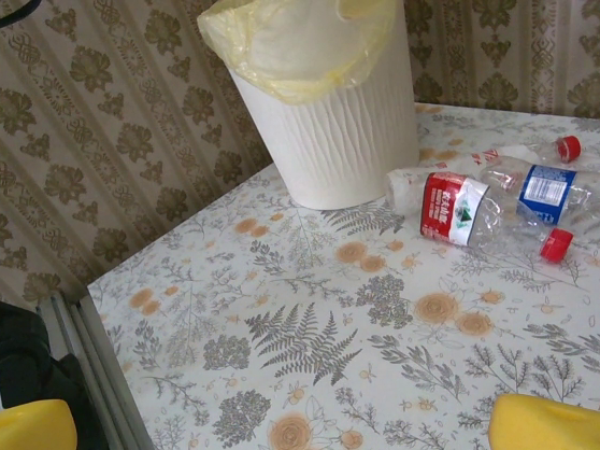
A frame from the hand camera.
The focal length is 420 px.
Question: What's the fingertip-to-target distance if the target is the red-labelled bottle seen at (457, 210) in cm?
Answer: 41.9 centimeters

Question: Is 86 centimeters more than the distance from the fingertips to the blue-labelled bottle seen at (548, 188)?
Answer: Yes

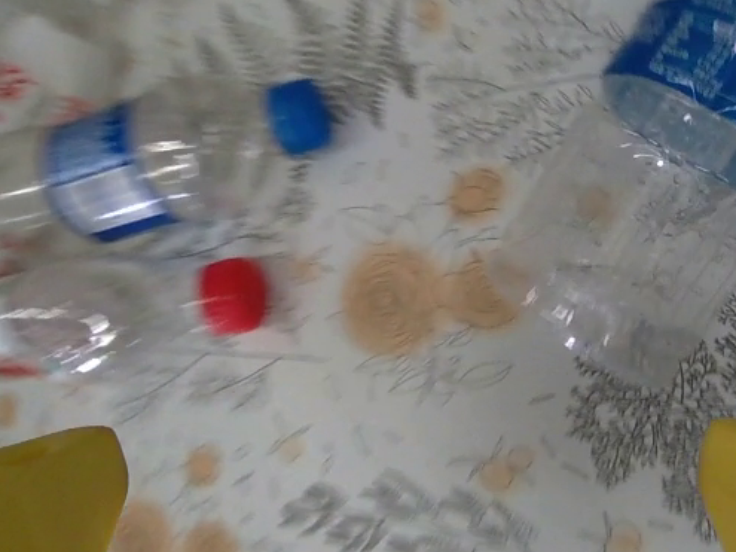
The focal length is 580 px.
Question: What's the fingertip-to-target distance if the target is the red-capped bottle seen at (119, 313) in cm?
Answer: 21.1 centimeters

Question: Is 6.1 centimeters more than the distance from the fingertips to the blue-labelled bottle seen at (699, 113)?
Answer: No

